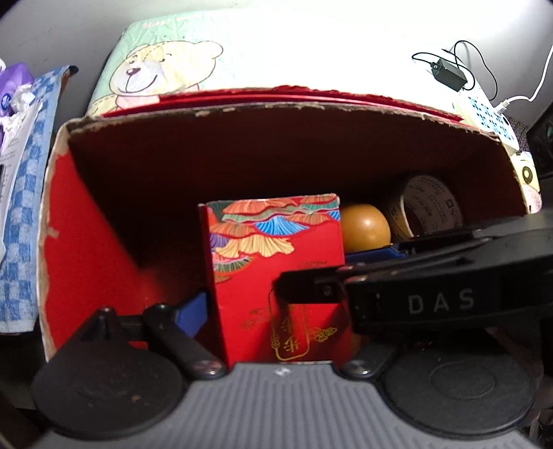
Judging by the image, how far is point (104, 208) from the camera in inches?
4.92

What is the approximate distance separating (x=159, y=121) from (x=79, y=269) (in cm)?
7.9

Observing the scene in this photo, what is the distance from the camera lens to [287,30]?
32.5cm

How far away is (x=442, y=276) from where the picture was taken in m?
0.061

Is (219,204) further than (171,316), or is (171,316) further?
(219,204)

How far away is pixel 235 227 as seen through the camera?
0.137m

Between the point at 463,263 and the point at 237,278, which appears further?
the point at 237,278

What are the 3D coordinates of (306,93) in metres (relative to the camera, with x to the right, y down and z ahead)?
(0.009, -0.064, 0.109)

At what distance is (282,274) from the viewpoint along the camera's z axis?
0.450ft

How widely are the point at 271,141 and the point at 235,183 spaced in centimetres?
4.4

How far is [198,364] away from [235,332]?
0.071 m

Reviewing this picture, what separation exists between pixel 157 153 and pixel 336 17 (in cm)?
48.8

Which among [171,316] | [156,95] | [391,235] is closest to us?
[171,316]

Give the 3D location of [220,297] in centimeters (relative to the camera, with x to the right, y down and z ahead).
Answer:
(-3.5, 3.6, 13.1)

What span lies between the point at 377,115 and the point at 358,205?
0.081 m

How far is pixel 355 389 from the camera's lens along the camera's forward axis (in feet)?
0.173

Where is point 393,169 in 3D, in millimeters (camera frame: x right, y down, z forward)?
(82, -46, 182)

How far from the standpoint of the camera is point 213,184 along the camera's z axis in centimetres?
15.6

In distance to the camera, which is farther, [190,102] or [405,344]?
[190,102]

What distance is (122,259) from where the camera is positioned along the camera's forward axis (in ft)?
0.493

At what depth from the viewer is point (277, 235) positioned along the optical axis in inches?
5.65

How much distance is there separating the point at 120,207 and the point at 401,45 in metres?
0.559

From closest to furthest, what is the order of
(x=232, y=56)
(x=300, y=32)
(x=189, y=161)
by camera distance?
(x=189, y=161) < (x=232, y=56) < (x=300, y=32)
